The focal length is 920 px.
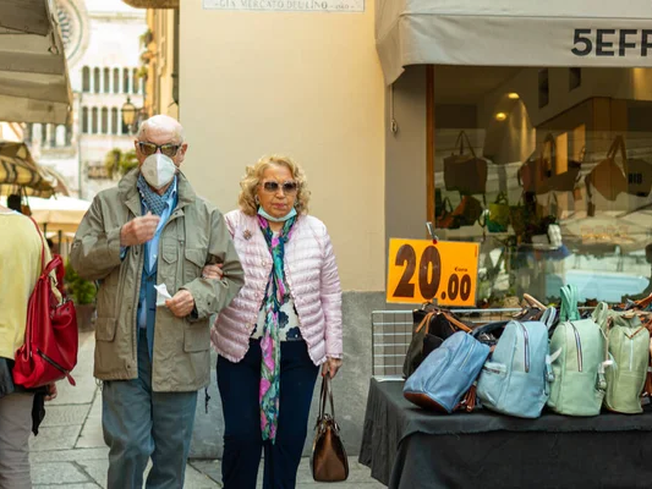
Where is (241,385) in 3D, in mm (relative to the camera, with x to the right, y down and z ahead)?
(-410, 687, 4481)

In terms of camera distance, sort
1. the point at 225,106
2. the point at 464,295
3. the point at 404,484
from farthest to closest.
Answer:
the point at 225,106, the point at 464,295, the point at 404,484

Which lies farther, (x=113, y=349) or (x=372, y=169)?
(x=372, y=169)

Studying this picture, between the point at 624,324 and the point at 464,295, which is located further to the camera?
the point at 464,295

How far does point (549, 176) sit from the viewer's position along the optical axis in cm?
699

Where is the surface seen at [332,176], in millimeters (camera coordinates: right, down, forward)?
(42, -472, 6419)

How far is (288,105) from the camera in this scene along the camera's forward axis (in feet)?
21.0

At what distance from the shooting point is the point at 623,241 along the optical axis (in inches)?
280

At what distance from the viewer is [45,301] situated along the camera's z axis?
13.7 feet

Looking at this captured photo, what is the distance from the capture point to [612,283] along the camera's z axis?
702cm

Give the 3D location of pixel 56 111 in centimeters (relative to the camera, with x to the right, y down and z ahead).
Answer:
(-259, -128, 885)

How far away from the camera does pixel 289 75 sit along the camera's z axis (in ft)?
21.0

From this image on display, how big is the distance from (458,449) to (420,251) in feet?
3.87

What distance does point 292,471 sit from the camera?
15.0ft

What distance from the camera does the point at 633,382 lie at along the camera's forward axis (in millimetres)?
3683

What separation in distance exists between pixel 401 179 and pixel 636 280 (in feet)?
6.93

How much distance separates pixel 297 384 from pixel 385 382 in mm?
461

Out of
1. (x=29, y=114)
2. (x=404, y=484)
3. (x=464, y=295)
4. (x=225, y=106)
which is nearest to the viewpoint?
(x=404, y=484)

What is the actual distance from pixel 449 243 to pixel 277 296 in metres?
0.88

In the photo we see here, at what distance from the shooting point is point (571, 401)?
3.65 metres

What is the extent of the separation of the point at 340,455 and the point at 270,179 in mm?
1385

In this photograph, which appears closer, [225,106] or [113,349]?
[113,349]

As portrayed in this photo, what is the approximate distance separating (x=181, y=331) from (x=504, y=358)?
1436 mm
